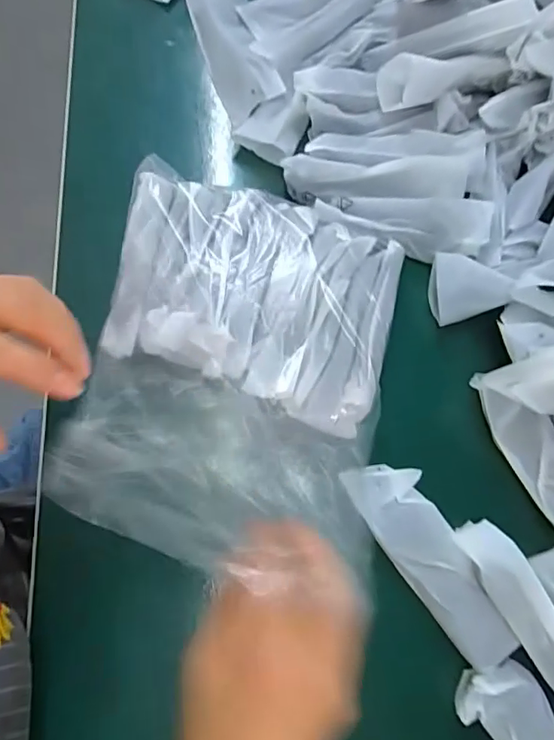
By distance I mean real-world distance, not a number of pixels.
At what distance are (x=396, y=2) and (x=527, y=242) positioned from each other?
24.5 centimetres

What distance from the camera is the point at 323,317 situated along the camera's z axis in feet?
1.207

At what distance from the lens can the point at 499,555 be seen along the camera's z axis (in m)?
0.345

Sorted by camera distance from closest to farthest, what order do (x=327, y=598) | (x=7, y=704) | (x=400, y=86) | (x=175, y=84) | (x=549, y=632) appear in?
(x=327, y=598)
(x=7, y=704)
(x=549, y=632)
(x=400, y=86)
(x=175, y=84)

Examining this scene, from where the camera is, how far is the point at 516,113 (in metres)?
0.412

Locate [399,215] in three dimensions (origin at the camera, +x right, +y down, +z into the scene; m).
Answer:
(0.098, -0.124, 0.405)

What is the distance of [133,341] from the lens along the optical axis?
363mm

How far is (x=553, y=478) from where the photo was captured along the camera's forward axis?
0.363 m

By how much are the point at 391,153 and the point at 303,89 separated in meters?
0.095

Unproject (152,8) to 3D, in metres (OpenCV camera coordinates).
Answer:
(-0.121, -0.349, 0.487)

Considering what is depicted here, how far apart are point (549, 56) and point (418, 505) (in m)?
0.352

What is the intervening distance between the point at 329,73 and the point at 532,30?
15.8cm

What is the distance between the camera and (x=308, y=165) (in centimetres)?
41.1

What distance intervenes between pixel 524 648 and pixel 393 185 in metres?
0.356

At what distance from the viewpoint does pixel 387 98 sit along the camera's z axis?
0.414 metres

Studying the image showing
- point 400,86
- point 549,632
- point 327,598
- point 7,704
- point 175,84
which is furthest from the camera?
point 175,84

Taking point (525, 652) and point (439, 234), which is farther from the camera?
point (439, 234)

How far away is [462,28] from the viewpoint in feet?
1.294

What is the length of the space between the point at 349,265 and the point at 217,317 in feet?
0.354

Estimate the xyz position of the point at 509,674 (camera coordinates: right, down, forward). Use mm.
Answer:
(152, 199, 329)

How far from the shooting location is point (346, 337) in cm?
37.0

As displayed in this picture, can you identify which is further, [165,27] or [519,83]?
[165,27]
